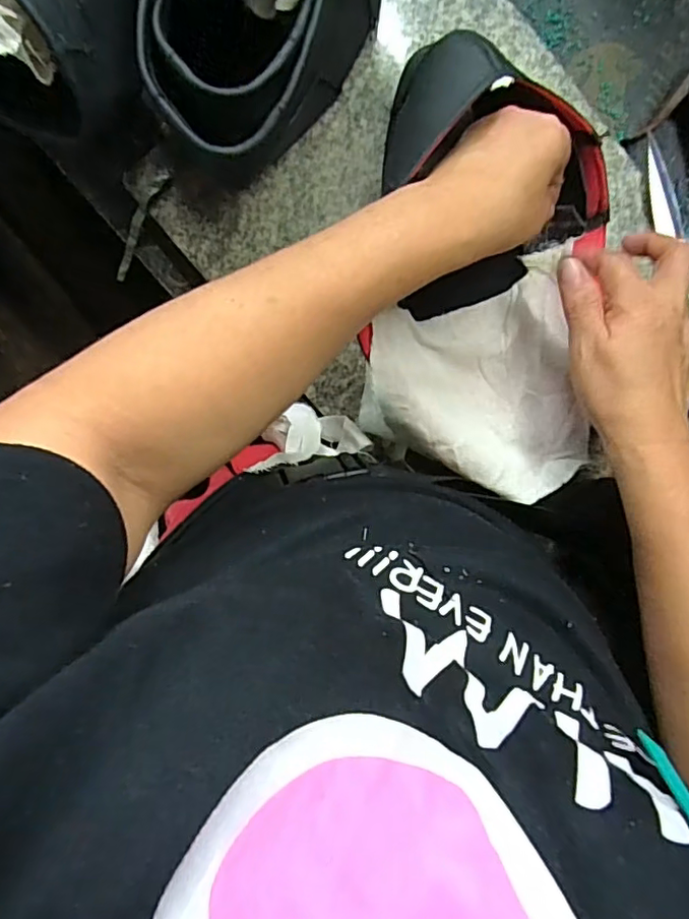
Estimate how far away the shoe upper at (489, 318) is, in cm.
38.1
